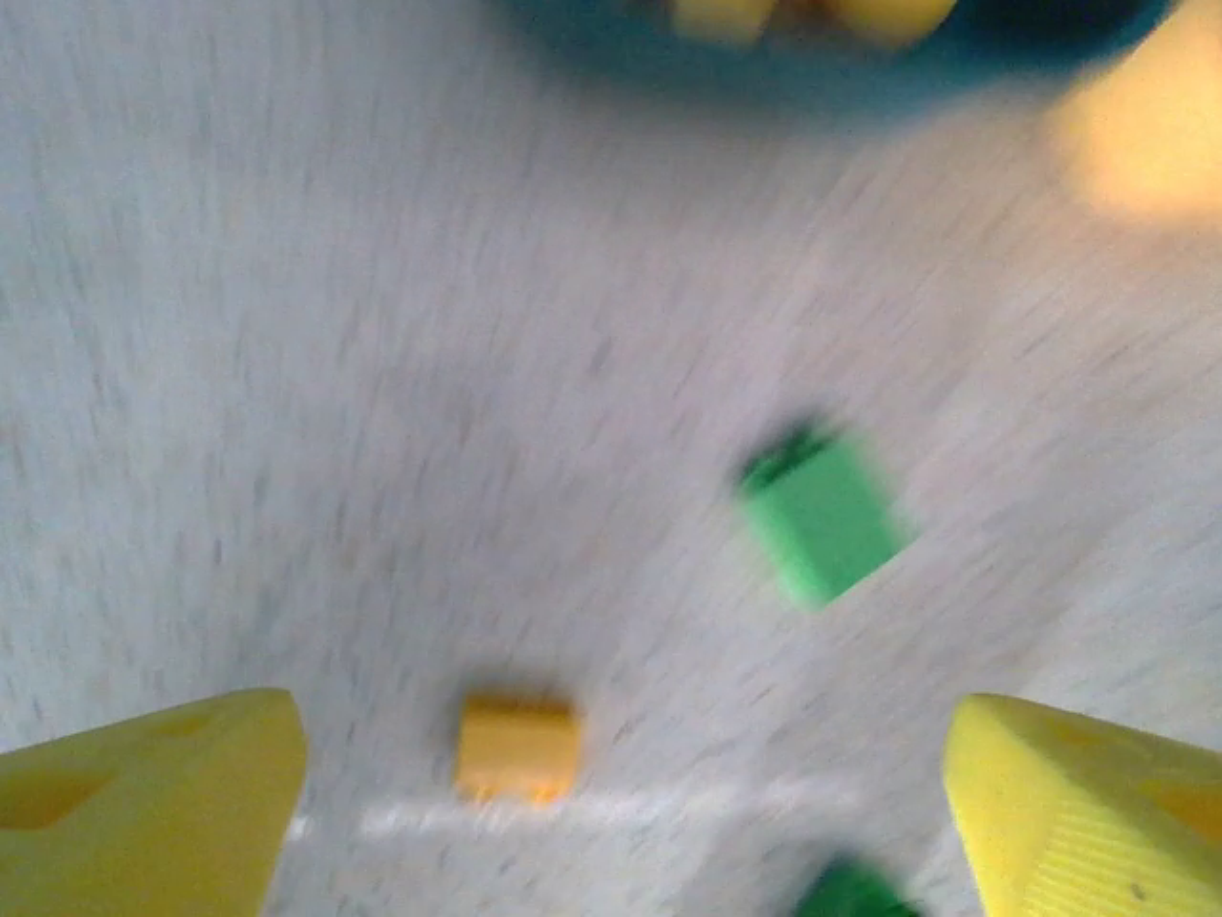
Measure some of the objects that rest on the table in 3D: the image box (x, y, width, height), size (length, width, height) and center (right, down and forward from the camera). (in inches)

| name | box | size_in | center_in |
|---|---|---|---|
| green block | [741, 428, 168, 178] | [1.7, 1.4, 0.6] | [2.2, 0.6, 8.2] |

